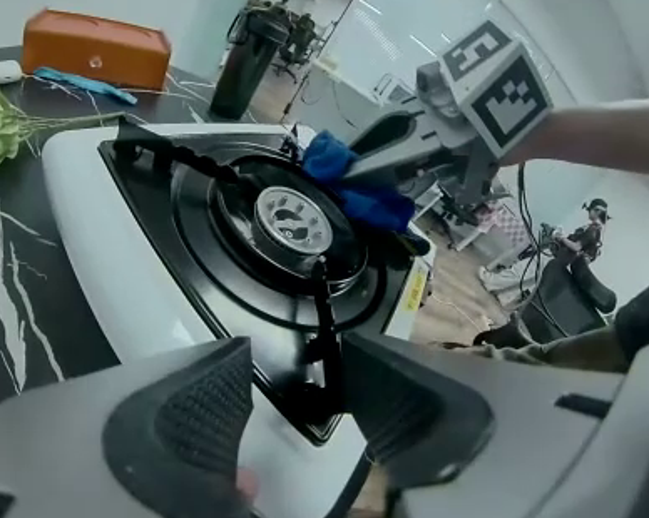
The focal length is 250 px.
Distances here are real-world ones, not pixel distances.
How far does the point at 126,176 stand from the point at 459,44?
0.897 ft

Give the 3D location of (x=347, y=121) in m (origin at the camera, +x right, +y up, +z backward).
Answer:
(0.231, 1.238, -2.066)

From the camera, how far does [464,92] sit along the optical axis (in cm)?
14.0

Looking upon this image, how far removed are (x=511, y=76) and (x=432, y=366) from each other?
18.3 centimetres

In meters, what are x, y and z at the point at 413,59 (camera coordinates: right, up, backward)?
(0.942, 1.887, -1.936)

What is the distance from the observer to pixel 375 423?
0.101 metres

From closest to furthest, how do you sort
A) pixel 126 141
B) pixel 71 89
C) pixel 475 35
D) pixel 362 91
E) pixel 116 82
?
pixel 126 141
pixel 475 35
pixel 71 89
pixel 116 82
pixel 362 91

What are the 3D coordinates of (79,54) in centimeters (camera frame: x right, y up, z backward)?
(-36.5, 29.1, -19.0)

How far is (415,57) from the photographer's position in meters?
1.923

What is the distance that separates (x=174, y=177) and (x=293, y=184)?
0.106 metres

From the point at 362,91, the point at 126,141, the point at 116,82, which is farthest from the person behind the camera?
the point at 362,91

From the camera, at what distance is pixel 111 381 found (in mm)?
58

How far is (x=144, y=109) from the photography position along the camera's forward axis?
0.909 feet

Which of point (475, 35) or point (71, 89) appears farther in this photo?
point (71, 89)

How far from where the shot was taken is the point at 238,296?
126 millimetres

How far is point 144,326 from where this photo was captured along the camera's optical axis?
9.3 centimetres

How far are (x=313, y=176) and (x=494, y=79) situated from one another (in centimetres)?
16.5

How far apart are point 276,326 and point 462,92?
190 millimetres

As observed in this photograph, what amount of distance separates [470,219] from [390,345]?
3.184m

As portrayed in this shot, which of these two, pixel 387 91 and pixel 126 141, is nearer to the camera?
pixel 126 141

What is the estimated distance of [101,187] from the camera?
4.11 inches

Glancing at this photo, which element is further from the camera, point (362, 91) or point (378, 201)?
point (362, 91)

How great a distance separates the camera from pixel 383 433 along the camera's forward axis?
0.095 metres
